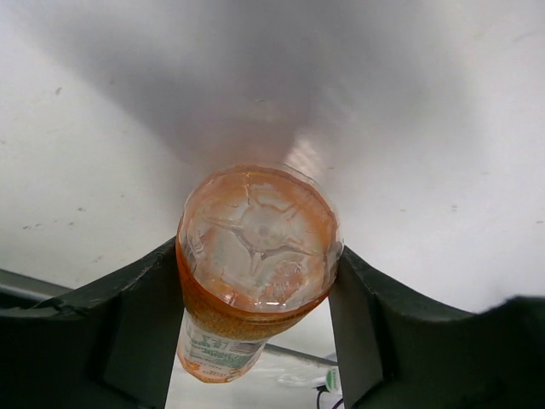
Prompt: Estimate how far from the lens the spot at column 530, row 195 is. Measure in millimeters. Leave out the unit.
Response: 209

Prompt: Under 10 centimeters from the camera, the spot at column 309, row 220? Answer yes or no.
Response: no

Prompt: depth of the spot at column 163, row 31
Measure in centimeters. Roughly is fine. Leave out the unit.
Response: 11

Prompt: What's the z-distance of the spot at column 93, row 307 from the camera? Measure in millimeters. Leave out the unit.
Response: 70

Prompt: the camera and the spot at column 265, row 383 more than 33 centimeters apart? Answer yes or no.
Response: yes

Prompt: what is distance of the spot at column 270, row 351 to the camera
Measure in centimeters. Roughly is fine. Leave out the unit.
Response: 39

